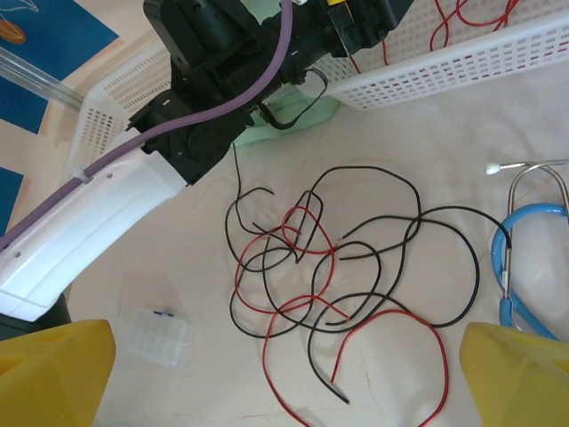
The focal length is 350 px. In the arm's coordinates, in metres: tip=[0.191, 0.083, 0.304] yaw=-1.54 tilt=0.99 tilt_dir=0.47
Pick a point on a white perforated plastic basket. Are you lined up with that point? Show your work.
White perforated plastic basket: pixel (534, 40)
Going straight down, the gripper lands at: (458, 353)
Offset right in the image: about 0.114 m
Offset up in the image: about 0.248 m
Image right, in the arm's axes = (cos(yaw), sin(yaw)) = (cos(-1.54), sin(-1.54)) = (0.031, -1.000)
Image up, in the arm's axes = (-sin(yaw), cos(yaw)) = (1.000, 0.031)
Move = offset right * image right + offset up * image up = 0.114 * (0.031, -1.000) + 0.248 * (1.000, 0.031) = (0.252, -0.106) m
Target = tip + move = (0.191, 0.083) + (0.252, -0.106) = (0.443, -0.023) m
Distance to move = sqrt(0.252^2 + (-0.106)^2) = 0.273 m
Lined up (within 0.02 m)? 0.273 >= 0.02, so no
